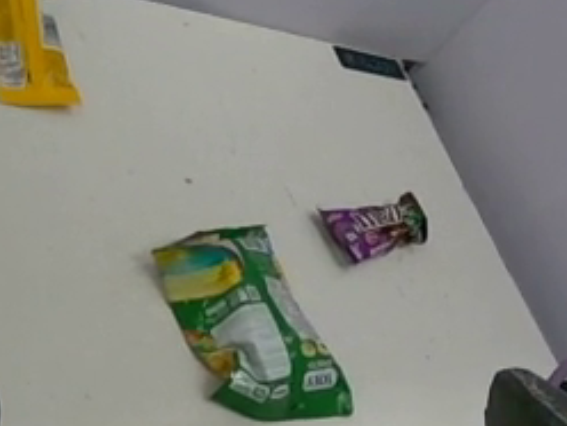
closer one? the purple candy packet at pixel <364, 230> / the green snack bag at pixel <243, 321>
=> Should be the green snack bag.
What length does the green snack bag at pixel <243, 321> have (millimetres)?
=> I make the green snack bag at pixel <243, 321> about 156mm.
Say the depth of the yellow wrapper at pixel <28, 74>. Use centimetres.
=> 70.8cm, roughly.
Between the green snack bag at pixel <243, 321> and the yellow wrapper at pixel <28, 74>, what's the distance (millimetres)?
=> Around 263mm.
